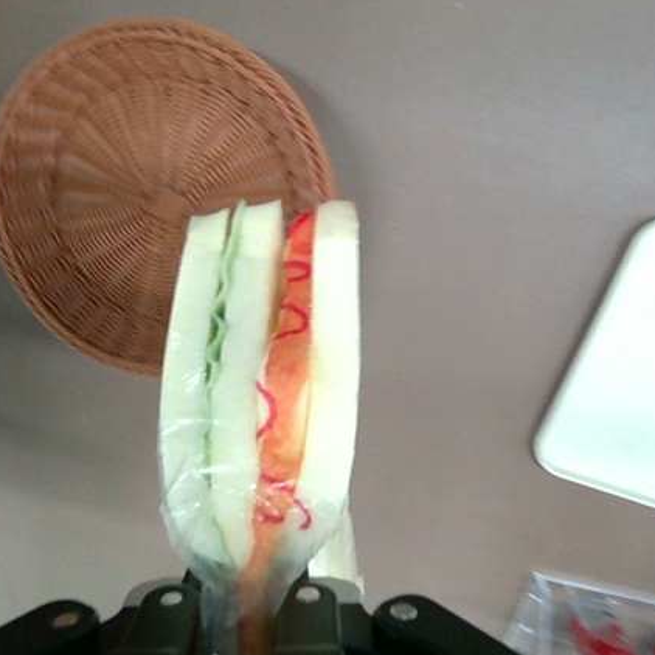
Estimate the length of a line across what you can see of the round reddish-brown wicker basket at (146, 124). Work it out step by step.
Real size ≈ 28.0 cm
Opposite edges: (21, 294), (255, 56)
Size in pixels = √((255 - 21)² + (294 - 56)²) = 334 px
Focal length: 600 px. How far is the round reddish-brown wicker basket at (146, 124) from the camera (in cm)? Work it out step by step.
Depth = focal length · real size / size in pixels = 600 · 28.0 / 334 = 50.3 cm
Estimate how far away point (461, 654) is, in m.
0.096
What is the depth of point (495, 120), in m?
0.510
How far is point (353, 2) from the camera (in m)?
0.491
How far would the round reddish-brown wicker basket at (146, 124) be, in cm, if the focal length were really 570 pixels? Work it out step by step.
Depth = focal length · real size / size in pixels = 570 · 28.0 / 334 = 47.8 cm
